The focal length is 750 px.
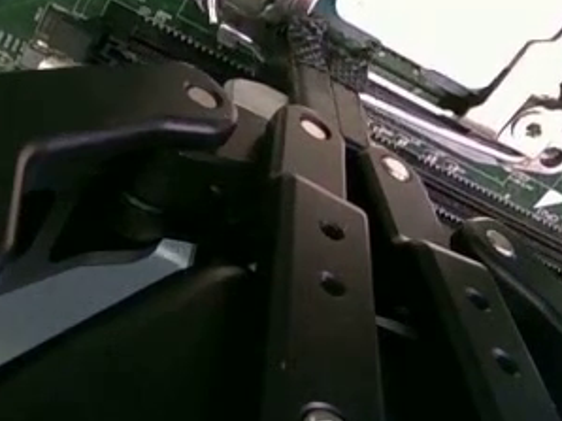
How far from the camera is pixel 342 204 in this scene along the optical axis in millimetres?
101

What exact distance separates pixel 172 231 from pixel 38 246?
0.021 metres

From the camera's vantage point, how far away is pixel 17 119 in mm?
87

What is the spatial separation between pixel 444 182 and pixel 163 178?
89 mm

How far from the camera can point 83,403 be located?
0.066m

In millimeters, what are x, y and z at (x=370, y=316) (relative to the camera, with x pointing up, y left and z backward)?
(-11, -10, -83)

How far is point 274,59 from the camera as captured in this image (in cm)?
15.0

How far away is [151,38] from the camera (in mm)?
151

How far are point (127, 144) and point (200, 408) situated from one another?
3.9 centimetres

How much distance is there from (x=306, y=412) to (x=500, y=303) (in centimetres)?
4.1

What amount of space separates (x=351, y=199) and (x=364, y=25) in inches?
1.72

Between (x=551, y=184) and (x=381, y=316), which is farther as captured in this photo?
(x=551, y=184)

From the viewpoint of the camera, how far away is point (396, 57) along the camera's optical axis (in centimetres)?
15.4

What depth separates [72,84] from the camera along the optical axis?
0.321 feet

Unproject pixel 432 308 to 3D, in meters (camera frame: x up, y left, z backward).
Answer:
(-0.012, -0.018, -0.093)

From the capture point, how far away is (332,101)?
0.437 ft

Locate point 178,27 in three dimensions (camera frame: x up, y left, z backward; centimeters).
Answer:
(3.8, 2.2, -15.4)

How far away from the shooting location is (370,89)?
160mm

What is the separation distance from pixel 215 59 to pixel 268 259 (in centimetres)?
8.1
